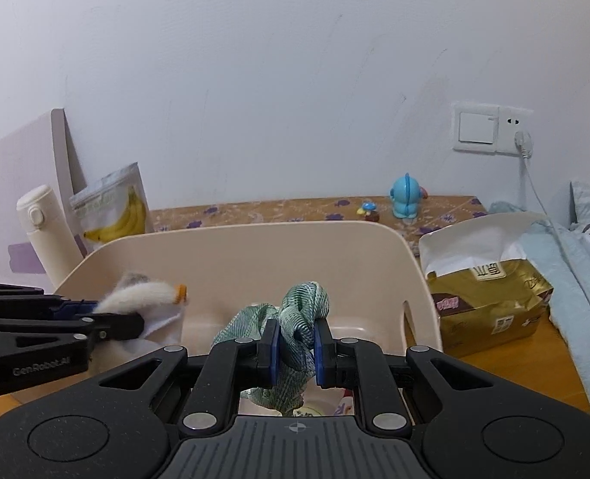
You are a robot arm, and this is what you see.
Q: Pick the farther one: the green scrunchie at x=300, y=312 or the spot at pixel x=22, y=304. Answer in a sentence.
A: The spot at pixel x=22, y=304 is more distant.
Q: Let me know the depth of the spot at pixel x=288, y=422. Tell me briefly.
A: Maybe 5.6 centimetres.
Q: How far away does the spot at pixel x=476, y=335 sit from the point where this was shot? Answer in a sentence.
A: The camera is 24.0 centimetres from the spot at pixel x=476, y=335.
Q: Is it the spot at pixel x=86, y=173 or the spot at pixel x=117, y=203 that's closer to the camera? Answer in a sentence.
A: The spot at pixel x=117, y=203 is closer to the camera.
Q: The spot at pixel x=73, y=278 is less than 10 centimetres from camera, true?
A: No.
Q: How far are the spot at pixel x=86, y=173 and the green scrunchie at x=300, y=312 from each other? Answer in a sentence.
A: It's about 72.5 centimetres.
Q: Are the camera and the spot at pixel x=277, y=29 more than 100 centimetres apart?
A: No.
